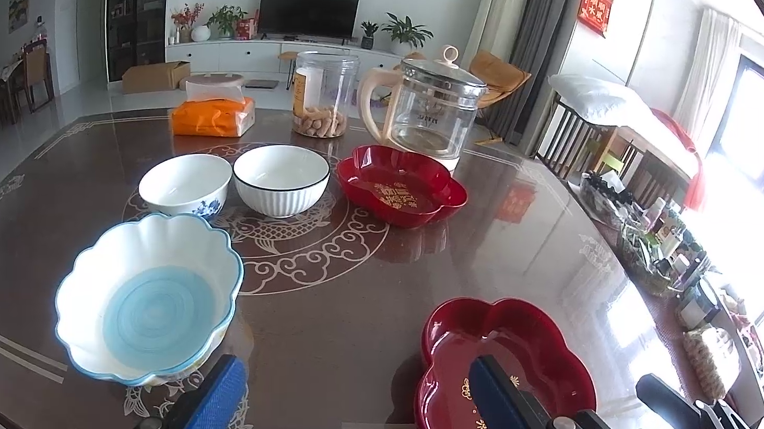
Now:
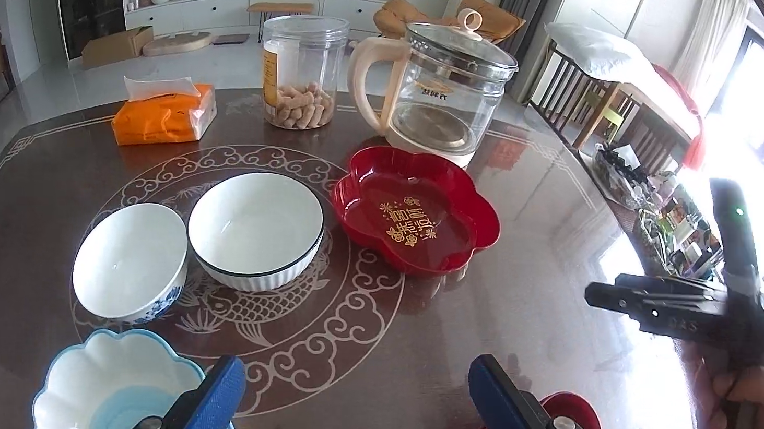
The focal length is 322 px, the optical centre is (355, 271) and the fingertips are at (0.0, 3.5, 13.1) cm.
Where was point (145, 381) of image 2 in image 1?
[177, 261]
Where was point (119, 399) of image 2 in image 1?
[152, 274]
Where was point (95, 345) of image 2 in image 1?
[147, 224]
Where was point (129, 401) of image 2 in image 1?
[160, 275]
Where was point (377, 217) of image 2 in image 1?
[371, 186]
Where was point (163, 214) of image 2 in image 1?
[215, 160]
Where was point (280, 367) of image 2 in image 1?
[284, 267]
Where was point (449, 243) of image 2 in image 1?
[427, 210]
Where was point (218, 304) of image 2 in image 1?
[244, 227]
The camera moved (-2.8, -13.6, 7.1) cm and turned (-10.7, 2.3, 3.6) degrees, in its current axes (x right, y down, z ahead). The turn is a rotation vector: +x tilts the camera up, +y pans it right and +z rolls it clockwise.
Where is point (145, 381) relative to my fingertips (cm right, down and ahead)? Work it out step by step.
Match in image 1: (177, 261)
Lens distortion: too large to triangulate
Depth by eye ≈ 19.9 cm
Right of the camera ≈ -16.2 cm
Down from the camera ≈ 8.5 cm
Offset = (right, down, depth) - fingertips = (-16.2, 8.5, 19.9) - (0.0, 3.5, 13.1) = (-16.2, 5.0, 6.8) cm
Would closing now pinch that exact spot? no
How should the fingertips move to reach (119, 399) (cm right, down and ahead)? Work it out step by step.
Match in image 1: (152, 274)
Lens distortion: too large to triangulate
Depth by eye ≈ 18.9 cm
Right of the camera ≈ -18.7 cm
Down from the camera ≈ 10.1 cm
Offset = (right, down, depth) - fingertips = (-18.7, 10.1, 18.9) - (0.0, 3.5, 13.1) = (-18.7, 6.6, 5.8) cm
Would closing now pinch that exact spot? no
